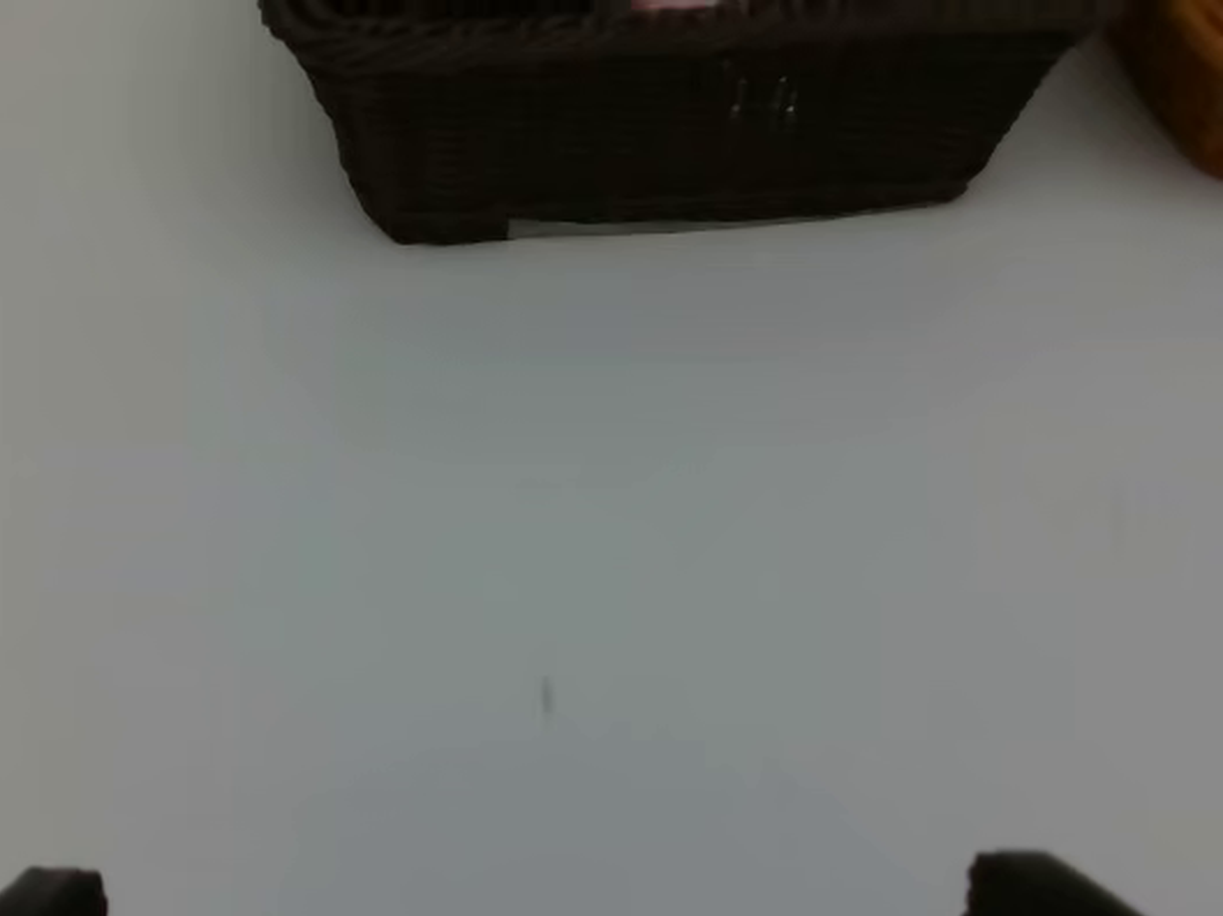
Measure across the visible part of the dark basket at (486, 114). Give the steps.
Physical size ≈ 24.3 cm
Opposite edges: (334, 121), (1011, 121)
Size in the image = 1011 - 334 = 677 px
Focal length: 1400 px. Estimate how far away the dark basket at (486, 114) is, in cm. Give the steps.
Depth = focal length × physical size / size in the image = 1400 × 24.3 / 677 = 50.3 cm
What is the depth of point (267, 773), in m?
0.403
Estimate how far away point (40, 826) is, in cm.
39.1
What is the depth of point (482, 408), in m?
0.485
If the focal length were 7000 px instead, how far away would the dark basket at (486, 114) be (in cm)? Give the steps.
Depth = focal length × physical size / size in the image = 7000 × 24.3 / 677 = 251.3 cm
